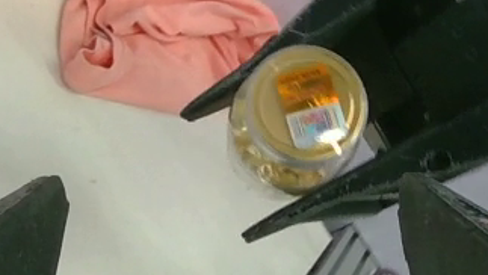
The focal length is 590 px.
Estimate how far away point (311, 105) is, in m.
0.19
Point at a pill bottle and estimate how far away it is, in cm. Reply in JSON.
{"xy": [298, 111], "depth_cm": 19.1}
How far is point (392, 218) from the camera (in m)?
0.81
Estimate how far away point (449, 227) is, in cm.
11.3
